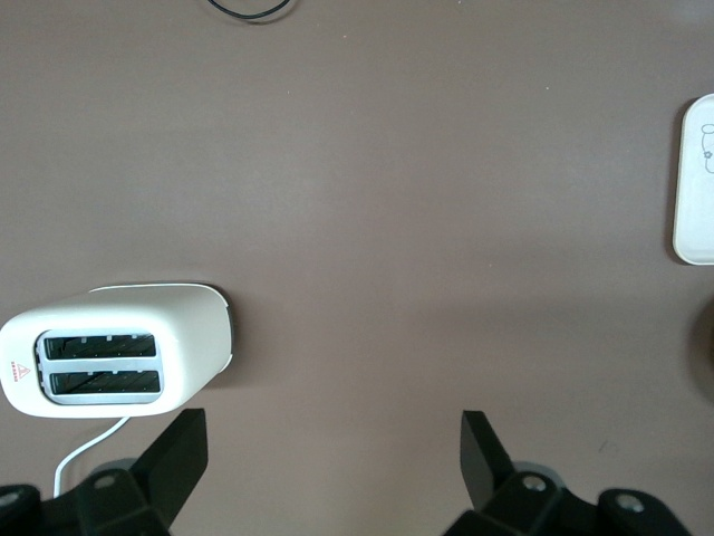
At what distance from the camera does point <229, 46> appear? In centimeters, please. 57.9 cm
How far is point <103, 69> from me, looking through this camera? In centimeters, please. 59.1 cm
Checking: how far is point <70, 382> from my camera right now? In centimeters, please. 51.4 cm
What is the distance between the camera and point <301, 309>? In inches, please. 24.5 in
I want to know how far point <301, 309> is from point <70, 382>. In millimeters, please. 295 mm
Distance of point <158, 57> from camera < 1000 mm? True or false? true
